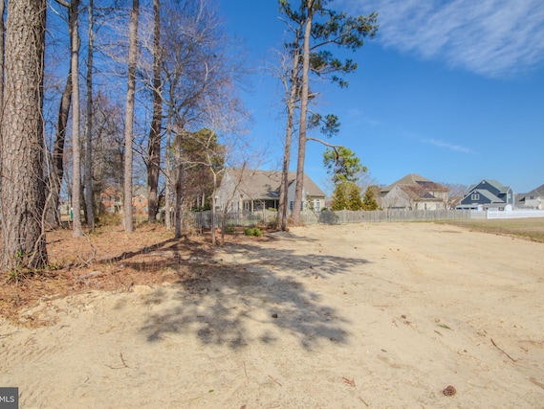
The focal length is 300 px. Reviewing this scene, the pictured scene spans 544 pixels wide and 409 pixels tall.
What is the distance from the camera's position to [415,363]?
9.68 feet

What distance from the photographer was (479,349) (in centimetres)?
327

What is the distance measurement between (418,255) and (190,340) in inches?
307

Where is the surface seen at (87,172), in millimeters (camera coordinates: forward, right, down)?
(12999, -8285, -1408)

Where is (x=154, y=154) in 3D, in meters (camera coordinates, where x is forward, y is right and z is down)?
(14.05, -5.65, -2.38)

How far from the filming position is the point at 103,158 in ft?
62.1

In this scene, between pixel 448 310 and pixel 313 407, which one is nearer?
pixel 313 407

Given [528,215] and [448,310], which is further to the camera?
[528,215]

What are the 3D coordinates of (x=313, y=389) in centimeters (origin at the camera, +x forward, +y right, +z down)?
(249, 34, 153)

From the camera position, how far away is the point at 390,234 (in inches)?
615

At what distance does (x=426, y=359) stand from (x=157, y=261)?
16.5 feet

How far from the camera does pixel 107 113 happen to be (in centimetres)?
1669

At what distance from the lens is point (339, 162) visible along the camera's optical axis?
1819 centimetres

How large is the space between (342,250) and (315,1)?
49.5 ft

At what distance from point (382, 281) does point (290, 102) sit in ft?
49.7

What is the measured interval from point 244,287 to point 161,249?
411 cm

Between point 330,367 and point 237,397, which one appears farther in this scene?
point 330,367

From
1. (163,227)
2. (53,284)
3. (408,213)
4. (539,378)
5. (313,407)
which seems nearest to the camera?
(313,407)

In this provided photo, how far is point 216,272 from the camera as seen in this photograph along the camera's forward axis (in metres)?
5.69

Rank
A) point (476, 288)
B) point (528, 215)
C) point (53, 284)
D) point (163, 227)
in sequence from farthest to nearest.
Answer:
point (528, 215), point (163, 227), point (476, 288), point (53, 284)

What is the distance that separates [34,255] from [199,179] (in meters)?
17.2

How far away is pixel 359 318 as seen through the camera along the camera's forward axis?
154 inches

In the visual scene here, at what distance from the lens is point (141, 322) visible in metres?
3.45
